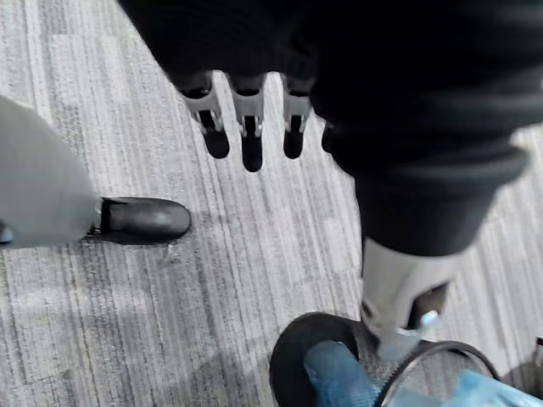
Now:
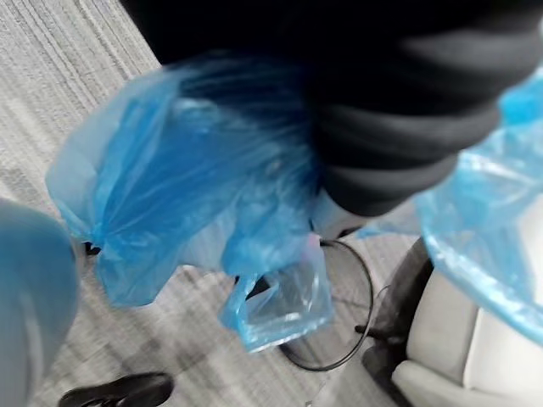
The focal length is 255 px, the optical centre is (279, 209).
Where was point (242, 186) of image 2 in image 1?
out of view
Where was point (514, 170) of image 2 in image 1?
out of view
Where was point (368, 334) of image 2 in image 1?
out of view
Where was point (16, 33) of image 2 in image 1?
out of view
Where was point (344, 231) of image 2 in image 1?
on the gripper
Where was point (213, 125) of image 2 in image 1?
out of view
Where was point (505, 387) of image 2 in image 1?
out of view
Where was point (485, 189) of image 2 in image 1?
out of view
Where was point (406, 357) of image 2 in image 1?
out of view
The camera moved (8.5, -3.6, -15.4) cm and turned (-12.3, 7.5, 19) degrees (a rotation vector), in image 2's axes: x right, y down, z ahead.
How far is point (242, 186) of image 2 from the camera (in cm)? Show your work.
In image 1: out of view, so can't triangulate
Depth by eye ≈ 10.5 cm
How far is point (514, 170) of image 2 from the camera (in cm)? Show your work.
In image 1: out of view, so can't triangulate
Depth by eye ≈ 12.2 cm
